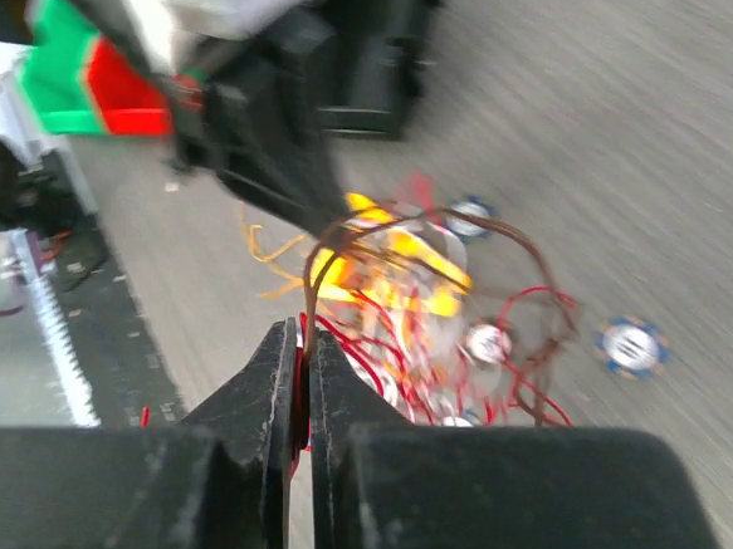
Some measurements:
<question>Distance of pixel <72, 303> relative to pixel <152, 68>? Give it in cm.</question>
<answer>46.3 cm</answer>
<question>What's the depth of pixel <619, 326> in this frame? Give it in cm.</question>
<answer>38.8 cm</answer>
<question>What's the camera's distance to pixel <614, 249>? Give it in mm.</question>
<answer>403 mm</answer>
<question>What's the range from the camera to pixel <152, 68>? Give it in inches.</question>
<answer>8.9 in</answer>
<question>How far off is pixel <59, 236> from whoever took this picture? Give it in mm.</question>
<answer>620 mm</answer>
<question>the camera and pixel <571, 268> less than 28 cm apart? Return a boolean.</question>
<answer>False</answer>
